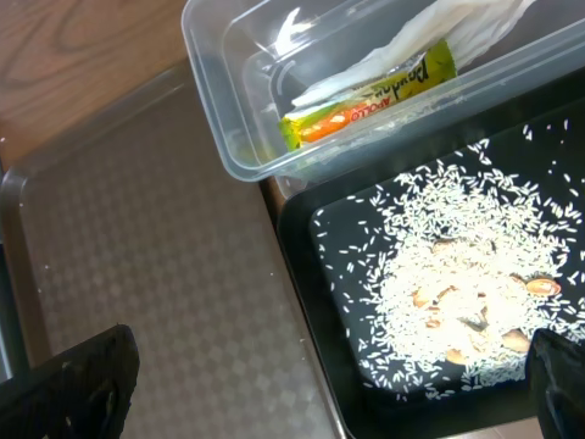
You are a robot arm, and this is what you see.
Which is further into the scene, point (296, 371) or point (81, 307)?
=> point (81, 307)
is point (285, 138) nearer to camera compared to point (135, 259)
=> yes
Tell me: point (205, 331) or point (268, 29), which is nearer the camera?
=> point (268, 29)
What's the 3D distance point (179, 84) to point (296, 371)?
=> ~27.7 cm
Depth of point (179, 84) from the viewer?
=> ~37.7 cm
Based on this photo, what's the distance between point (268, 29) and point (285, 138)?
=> ~8.3 cm
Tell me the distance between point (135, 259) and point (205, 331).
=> ~10.0 cm
